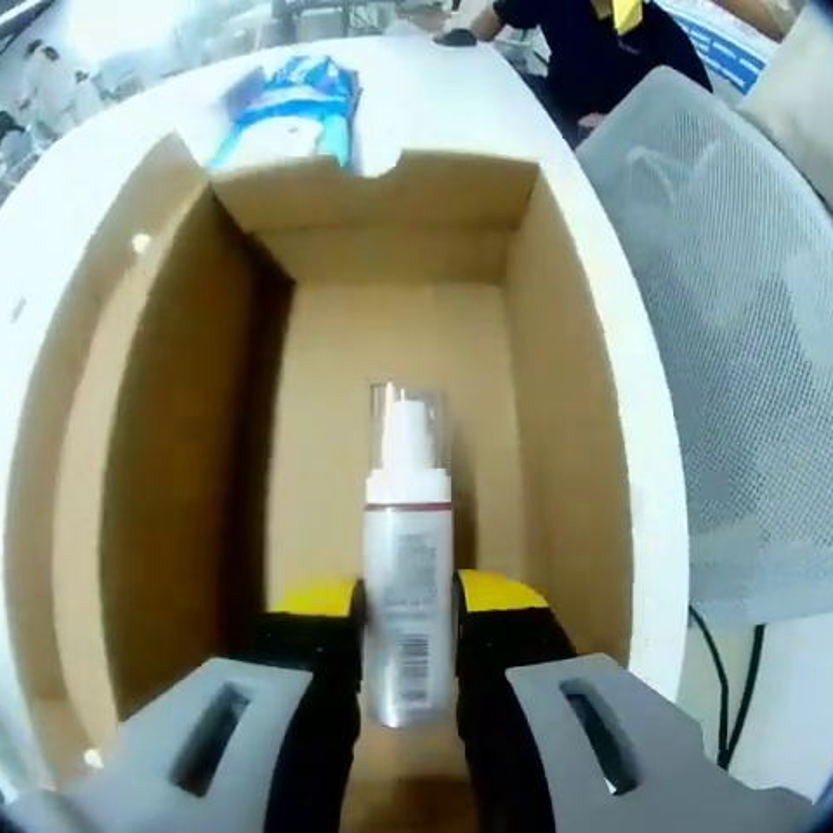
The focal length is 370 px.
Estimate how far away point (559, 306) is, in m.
0.13
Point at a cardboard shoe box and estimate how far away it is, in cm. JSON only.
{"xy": [297, 285], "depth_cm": 20.6}
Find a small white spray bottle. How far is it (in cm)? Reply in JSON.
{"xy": [408, 511], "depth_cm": 11.1}
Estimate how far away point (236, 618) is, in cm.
14.5
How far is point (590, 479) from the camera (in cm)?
10.6
